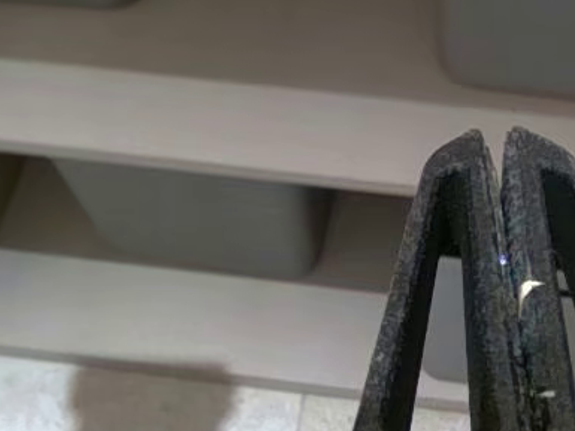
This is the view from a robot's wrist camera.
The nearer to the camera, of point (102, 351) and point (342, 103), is point (342, 103).
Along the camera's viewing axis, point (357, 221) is 106 cm out.
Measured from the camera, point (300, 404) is 102 cm away.
